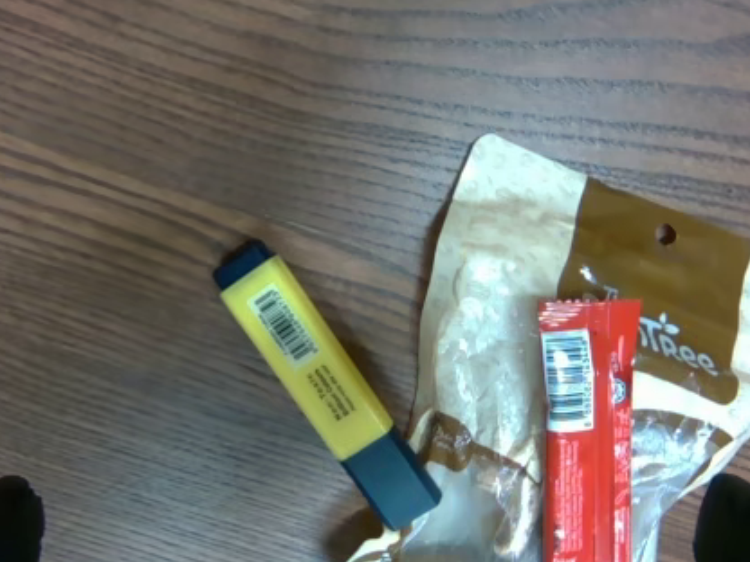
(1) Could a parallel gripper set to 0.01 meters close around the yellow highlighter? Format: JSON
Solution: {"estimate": false}
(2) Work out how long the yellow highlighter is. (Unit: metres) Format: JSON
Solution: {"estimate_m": 0.116}
